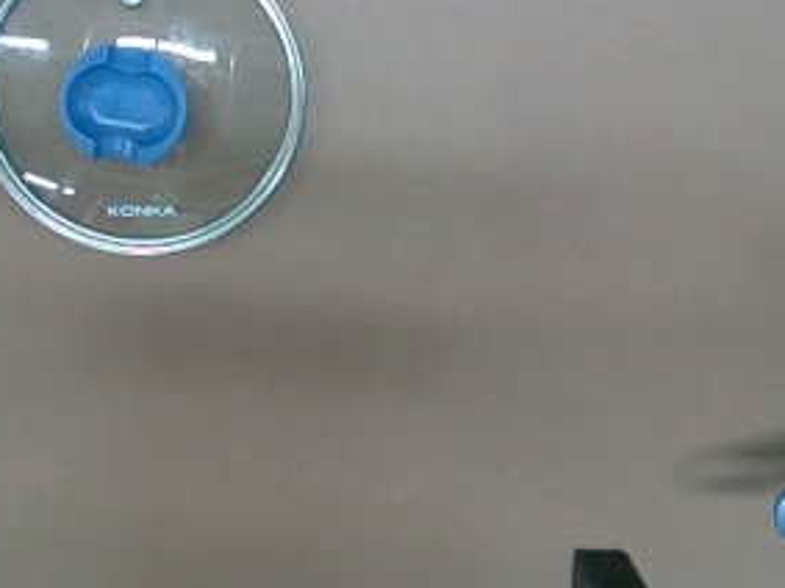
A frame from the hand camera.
**Question:** How far is the blue knob from me, looking through this camera? A rough figure will do. Use a full sentence.
**Answer:** The photo places the blue knob at a depth of 51 cm.

**Question:** Tell me if the blue knob is wider than 3 cm.
**Answer:** yes

